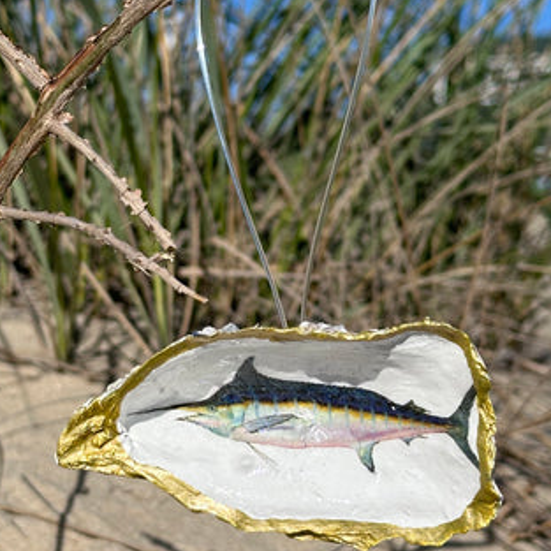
> distance from camera to the oyster shell ornament located at (307,407)?
[A] 74.3 cm [B] 7.8 cm [C] 16.5 cm [D] 35.0 cm
[D] 35.0 cm
> How far is point (224,347) from the oyster shell ornament located at (307,407)?
2.2 cm
> From point (442,354), how far is point (201,382)?
[A] 9.9 cm [B] 5.3 cm [C] 2.8 cm
[B] 5.3 cm
> Point (201,382) — depth?
[A] 68.7 cm [B] 35.3 cm
[B] 35.3 cm
